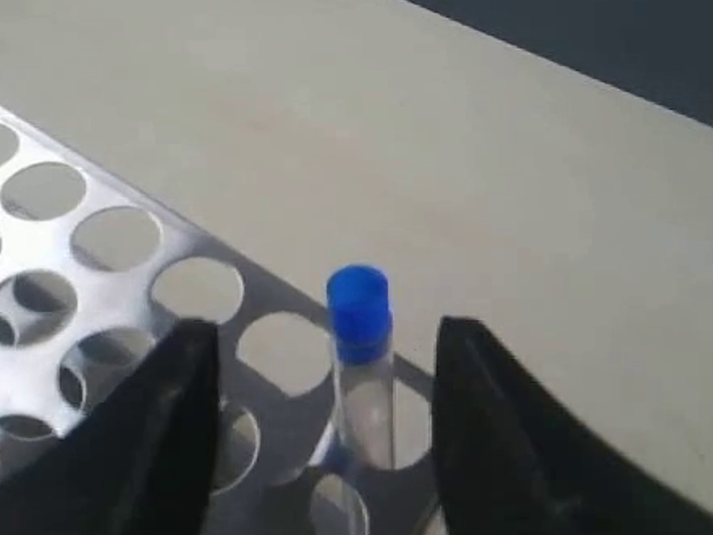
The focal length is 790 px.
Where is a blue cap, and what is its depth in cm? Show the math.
Pixel: (356, 291)
Edge pixels: (354, 265), (366, 363)
Span in the image = √((366 − 354)² + (363 − 265)²) = 99 px
Real span ≈ 1.8 cm
Depth = focal length × real span ÷ span in the image = 790 × 1.8 ÷ 99 = 14.4 cm
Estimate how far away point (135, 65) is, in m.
0.41
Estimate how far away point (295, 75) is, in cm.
41.9
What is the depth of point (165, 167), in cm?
34.9
